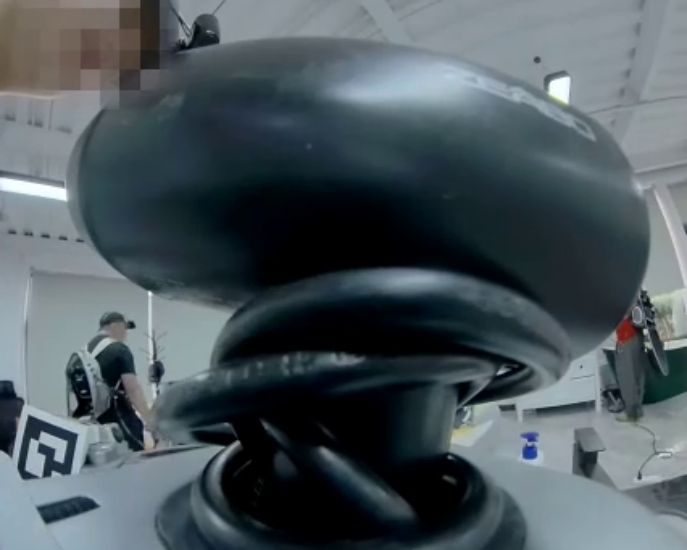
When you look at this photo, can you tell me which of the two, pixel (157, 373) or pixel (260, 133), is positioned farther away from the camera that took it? pixel (157, 373)
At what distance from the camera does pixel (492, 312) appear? 8.4 cm
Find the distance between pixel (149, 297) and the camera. 296.8 cm
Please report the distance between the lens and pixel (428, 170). 7.0 cm
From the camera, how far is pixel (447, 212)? 7.6 cm
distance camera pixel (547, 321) 9.0 cm
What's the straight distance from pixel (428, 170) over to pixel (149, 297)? 407.6 cm
